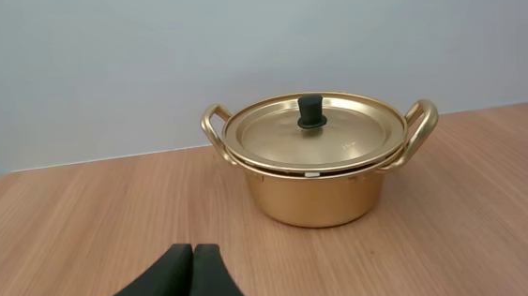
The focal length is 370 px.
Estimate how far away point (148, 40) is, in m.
0.429
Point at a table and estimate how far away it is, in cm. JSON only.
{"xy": [69, 224], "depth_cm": 39.1}
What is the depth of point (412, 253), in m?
0.289
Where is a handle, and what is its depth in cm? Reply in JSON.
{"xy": [426, 122], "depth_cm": 29.2}
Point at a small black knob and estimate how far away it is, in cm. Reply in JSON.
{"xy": [309, 111], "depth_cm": 32.4}
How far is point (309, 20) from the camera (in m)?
0.424
